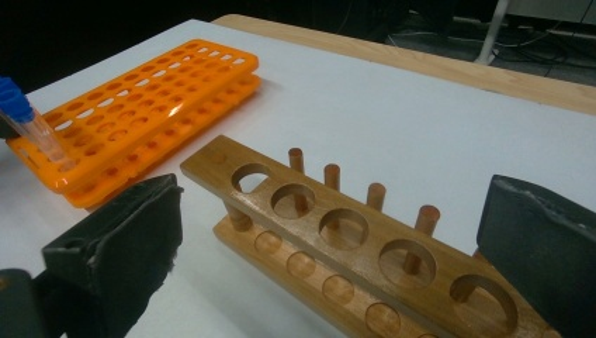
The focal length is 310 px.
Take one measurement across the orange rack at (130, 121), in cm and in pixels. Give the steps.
Actual size ≈ 24.0 cm
Edge pixels: (43, 181), (228, 47)
Size in pixels = √((228 − 43)² + (181 − 47)²) = 228 px
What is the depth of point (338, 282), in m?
0.197
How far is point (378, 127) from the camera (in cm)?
32.2
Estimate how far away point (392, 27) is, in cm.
187.8
